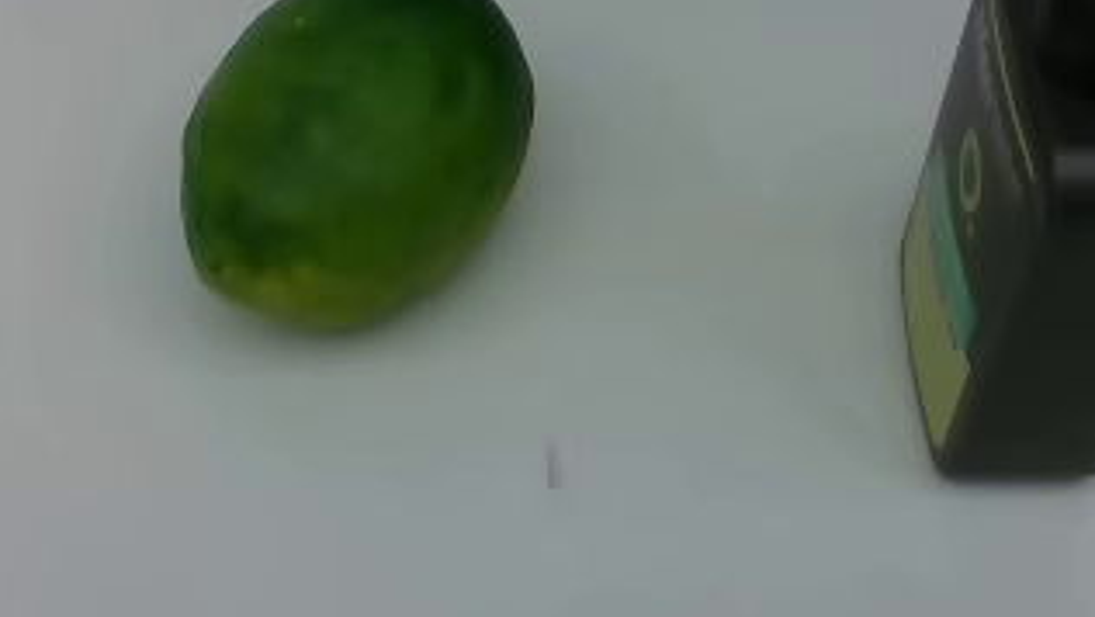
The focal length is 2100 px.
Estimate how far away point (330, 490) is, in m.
0.421
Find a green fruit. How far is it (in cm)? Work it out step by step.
Pixel: (358, 126)
Edge pixels: (217, 70), (496, 210)
Size in pixels = √((496 − 217)² + (210 − 70)²) = 312 px
Actual size ≈ 6.1 cm
Depth = focal length × actual size ÷ size in pixels = 2100 × 6.1 ÷ 312 = 41.1 cm
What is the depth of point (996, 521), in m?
0.427
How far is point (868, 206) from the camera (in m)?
0.471
